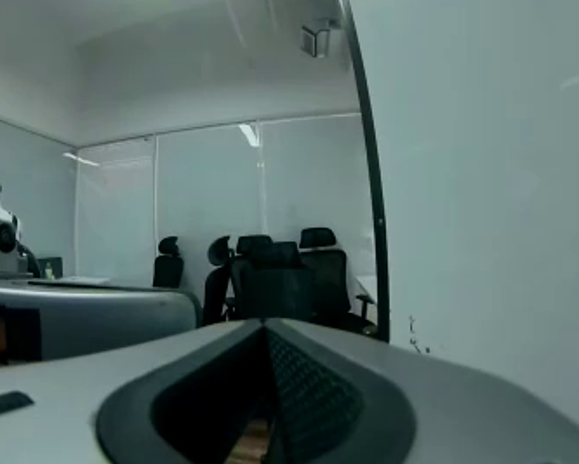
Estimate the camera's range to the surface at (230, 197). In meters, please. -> Its depth is about 2.427 m.
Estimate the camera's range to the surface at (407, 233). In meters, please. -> Its depth is about 0.206 m.
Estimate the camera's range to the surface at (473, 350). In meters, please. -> Its depth is about 0.136 m.
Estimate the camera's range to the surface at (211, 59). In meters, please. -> Its depth is about 2.354 m.
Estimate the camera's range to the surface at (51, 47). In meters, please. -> Its depth is about 1.788 m.
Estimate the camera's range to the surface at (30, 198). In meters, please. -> Its depth is about 1.912 m.
